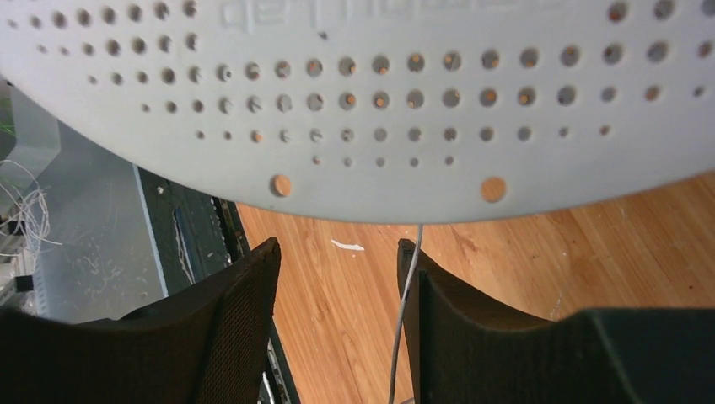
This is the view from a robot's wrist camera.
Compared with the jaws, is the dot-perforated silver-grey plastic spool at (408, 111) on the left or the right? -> right
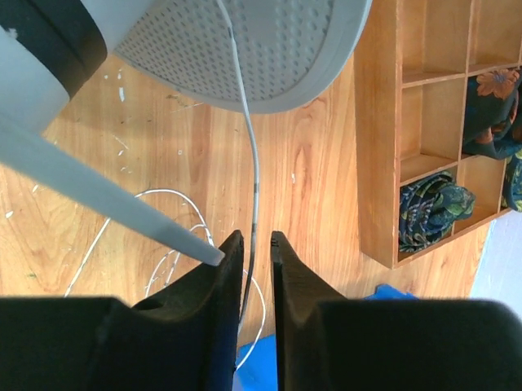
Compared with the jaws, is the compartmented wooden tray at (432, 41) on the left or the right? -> right
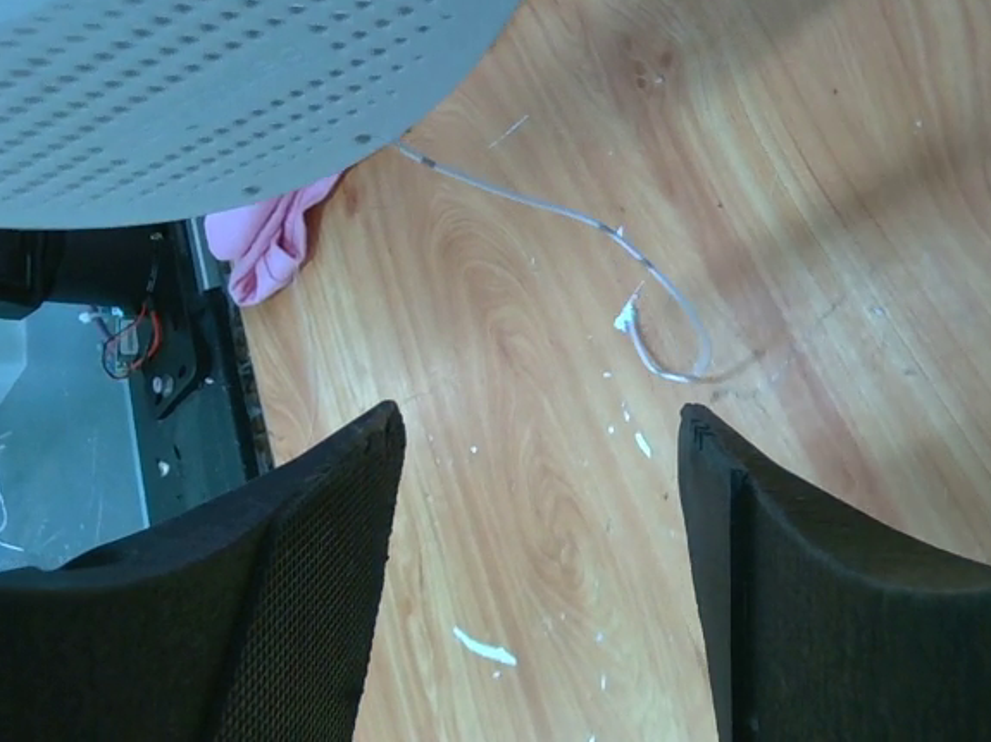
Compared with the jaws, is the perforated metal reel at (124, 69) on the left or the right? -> left
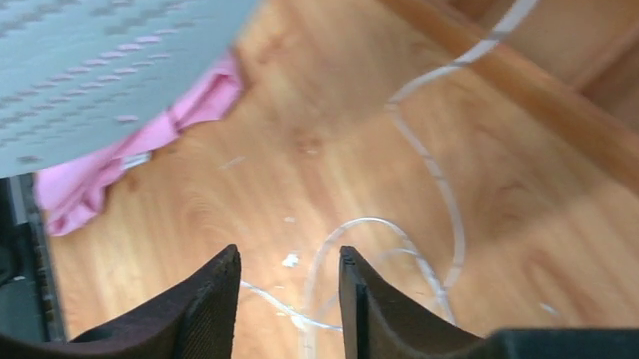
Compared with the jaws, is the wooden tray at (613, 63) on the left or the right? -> right
